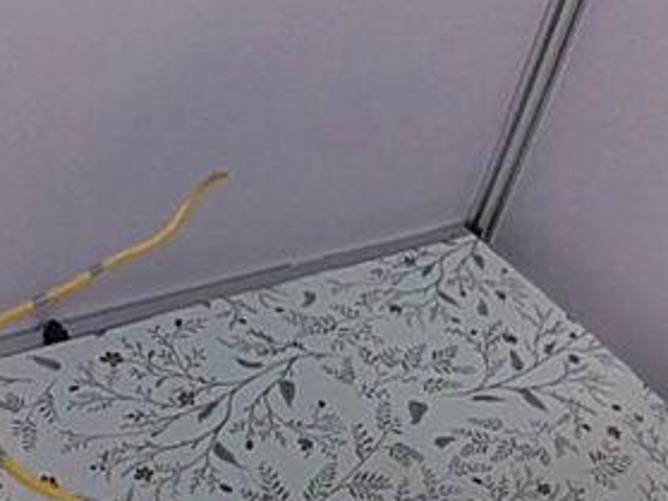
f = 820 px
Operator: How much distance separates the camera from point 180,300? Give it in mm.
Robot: 768 mm
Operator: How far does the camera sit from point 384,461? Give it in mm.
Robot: 661 mm
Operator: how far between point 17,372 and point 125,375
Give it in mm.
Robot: 92 mm
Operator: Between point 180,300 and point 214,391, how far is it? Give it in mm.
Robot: 122 mm
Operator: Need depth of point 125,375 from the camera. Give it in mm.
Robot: 668 mm
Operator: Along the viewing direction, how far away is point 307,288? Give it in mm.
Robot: 829 mm
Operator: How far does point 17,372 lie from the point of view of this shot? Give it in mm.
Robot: 637 mm
